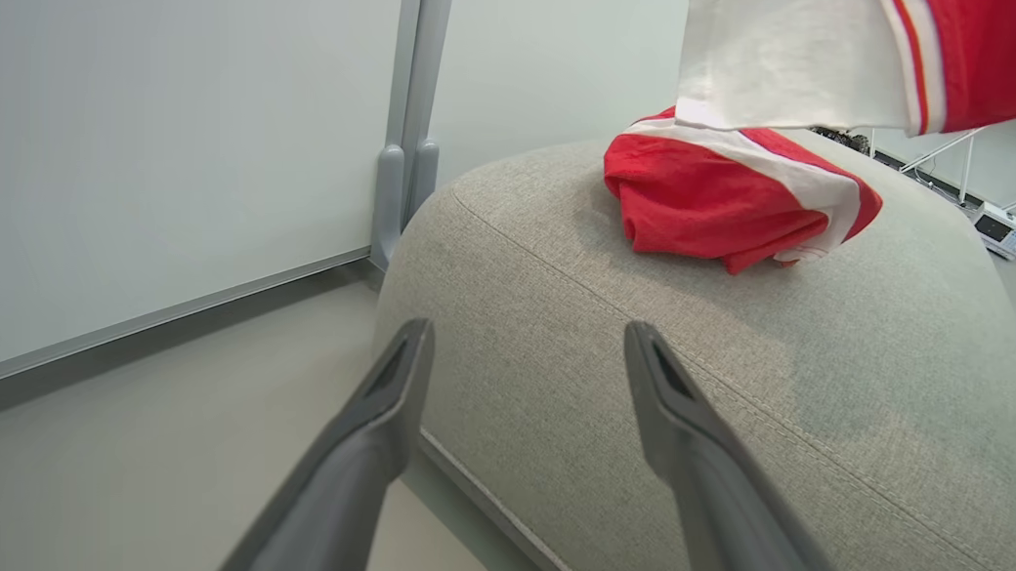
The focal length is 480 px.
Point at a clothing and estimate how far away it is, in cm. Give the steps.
Pixel: (720, 204)
Endpoints: (604, 167), (863, 227)
Size in pixels = sqrt((863 - 604)^2 + (227 - 167)^2) = 266 px
Actual size: about 19.1 cm
Distance from the camera = focal length * actual size / size in pixels = 480 * 19.1 / 266 = 34.5 cm
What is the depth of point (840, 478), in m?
0.27
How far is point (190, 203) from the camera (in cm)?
48.0
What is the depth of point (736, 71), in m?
0.25
